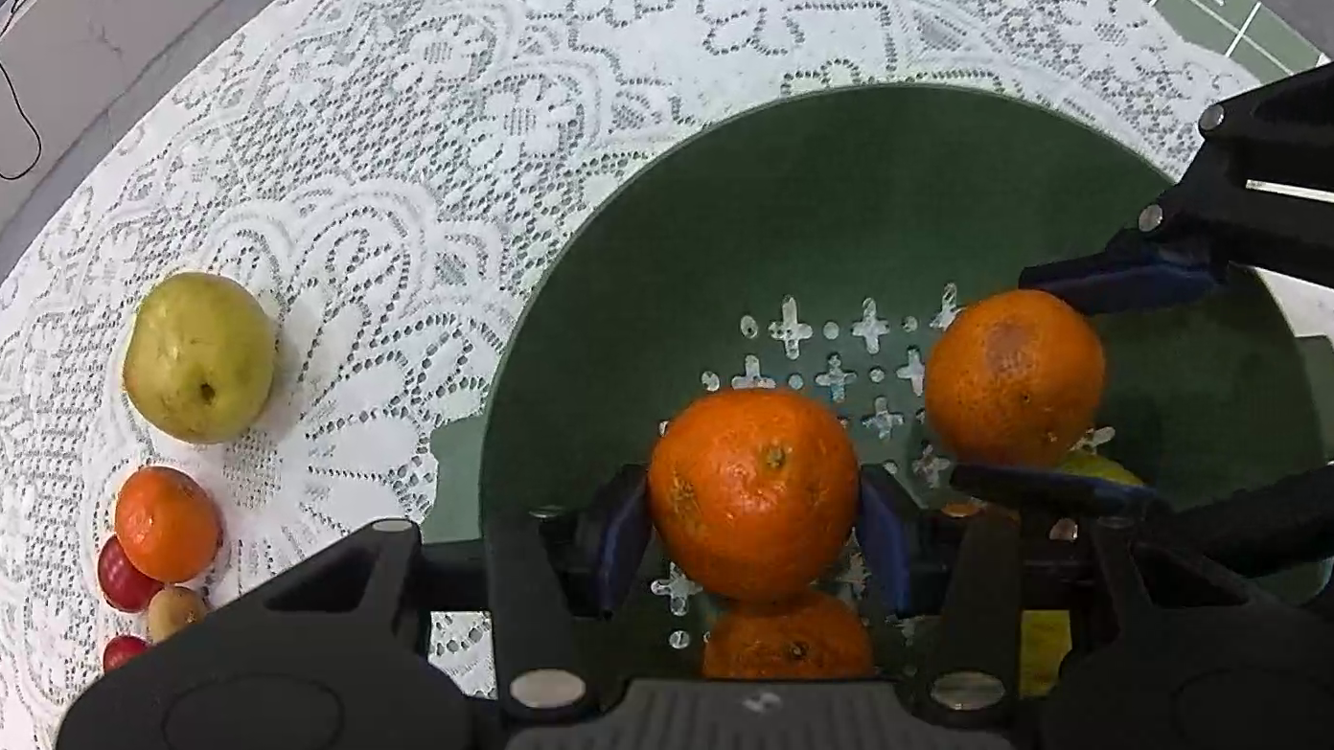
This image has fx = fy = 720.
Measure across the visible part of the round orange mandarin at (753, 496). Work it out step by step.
Real span ≈ 4.5 cm
Edge pixels: (753, 390), (753, 600)
Span in pixels = 600 − 390 = 210 px
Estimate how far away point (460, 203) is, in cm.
26.9
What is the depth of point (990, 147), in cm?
18.9
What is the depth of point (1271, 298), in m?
0.15
